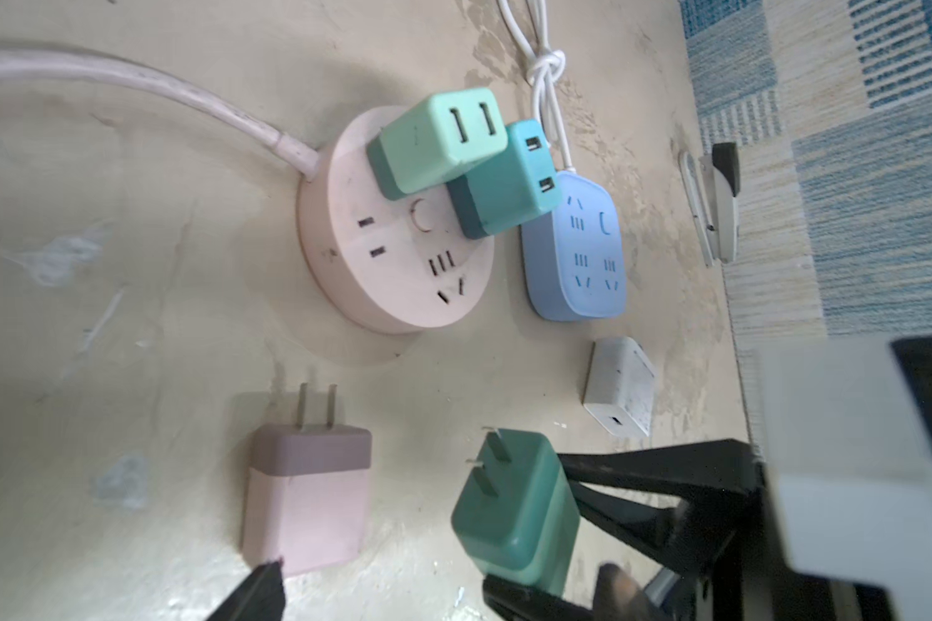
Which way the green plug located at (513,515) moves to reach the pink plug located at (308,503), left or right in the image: left.
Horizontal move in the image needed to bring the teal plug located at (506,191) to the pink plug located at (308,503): left.
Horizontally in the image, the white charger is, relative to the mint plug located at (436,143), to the right.
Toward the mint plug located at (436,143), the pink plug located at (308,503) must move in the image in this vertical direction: up.
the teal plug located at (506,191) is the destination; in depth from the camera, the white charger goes closer
